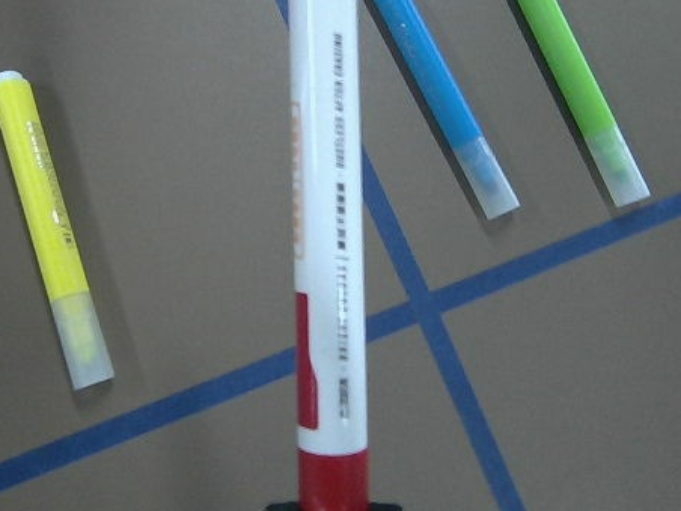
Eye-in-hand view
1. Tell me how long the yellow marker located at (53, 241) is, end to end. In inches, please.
5.6
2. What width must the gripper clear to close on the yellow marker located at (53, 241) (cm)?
1.6
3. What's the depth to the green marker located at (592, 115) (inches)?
13.4
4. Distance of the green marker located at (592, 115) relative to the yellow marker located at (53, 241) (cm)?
25.7
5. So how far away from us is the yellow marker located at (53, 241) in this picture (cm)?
29.5
